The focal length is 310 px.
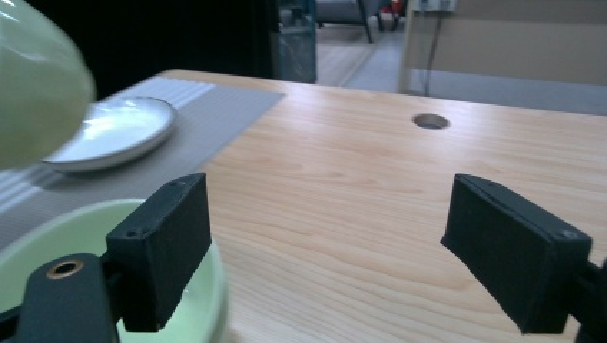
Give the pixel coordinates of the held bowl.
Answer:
(35, 86)

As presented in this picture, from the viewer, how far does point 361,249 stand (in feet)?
0.876

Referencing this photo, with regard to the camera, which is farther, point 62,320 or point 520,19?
point 520,19

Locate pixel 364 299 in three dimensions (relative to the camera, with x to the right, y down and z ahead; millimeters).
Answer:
(46, 95, 230)

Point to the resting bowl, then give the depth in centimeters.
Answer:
(45, 243), 18.1 centimeters

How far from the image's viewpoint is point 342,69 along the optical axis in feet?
8.430

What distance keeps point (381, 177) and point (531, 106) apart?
2032mm

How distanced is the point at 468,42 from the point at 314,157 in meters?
1.352

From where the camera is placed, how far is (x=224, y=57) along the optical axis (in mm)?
1425

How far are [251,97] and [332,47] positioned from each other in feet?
9.182

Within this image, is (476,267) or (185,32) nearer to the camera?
(476,267)

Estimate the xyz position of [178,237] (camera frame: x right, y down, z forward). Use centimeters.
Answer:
(-2.9, 1.6, 7.2)

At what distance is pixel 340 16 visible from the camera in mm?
3070

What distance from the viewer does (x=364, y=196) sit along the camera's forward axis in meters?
0.321

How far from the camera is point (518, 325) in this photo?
6.6 centimetres

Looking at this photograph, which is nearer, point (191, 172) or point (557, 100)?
point (191, 172)

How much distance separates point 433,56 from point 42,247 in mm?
1608

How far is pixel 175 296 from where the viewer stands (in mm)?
71

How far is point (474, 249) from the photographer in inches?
3.15
